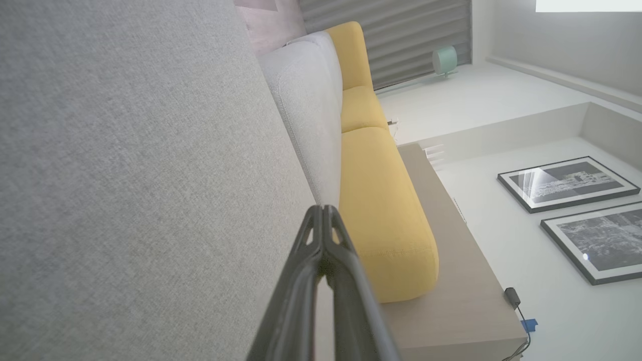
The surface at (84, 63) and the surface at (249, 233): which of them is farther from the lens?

The surface at (249, 233).

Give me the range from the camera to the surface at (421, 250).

It's 32.5 inches away.

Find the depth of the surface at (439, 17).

Looks like 117.2 inches.

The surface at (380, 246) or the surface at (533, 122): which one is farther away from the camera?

I think the surface at (533, 122).

